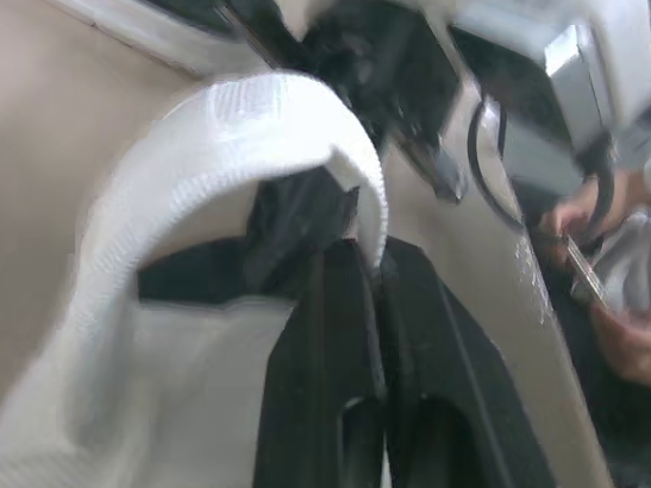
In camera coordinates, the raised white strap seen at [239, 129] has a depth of 2.7 inches.
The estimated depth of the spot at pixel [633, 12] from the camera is 4.0 inches.
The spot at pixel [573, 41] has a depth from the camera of 4.1 inches.
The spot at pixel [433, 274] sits 2.9 inches from the camera.
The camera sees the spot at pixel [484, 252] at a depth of 10.8 inches.
